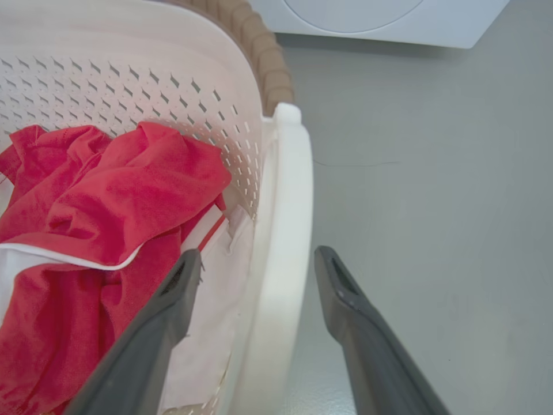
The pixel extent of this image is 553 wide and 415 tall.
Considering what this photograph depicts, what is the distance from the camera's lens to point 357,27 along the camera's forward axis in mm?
217

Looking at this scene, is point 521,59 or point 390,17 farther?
point 521,59

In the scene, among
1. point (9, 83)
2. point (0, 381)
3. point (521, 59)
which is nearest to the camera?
point (0, 381)

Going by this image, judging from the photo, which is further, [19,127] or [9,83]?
[19,127]

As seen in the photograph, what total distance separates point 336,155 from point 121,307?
0.190 metres

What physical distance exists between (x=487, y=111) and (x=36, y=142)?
369 millimetres

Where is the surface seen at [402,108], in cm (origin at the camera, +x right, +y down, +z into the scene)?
(10.8, -8.5, 25.2)

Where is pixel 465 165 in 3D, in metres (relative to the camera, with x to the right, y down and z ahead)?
(0.153, -0.034, 0.240)

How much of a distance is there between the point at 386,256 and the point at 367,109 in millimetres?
125

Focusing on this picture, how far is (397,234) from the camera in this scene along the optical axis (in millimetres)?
228

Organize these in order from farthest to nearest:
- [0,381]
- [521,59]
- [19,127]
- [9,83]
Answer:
[521,59] > [19,127] > [9,83] > [0,381]

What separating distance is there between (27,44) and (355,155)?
9.10 inches

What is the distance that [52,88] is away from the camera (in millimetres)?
167

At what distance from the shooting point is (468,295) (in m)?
0.217

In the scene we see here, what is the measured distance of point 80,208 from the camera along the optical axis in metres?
0.132

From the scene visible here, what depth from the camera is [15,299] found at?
4.68 inches

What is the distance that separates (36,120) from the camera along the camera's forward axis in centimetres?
19.5

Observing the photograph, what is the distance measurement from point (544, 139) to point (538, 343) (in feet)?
0.533

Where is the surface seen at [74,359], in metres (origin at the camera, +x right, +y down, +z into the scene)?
(-0.100, 0.076, 0.131)

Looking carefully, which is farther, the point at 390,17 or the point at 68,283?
the point at 390,17

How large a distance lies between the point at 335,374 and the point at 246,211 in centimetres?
13.3

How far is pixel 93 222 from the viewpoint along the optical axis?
0.131m

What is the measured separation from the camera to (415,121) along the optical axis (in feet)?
0.819
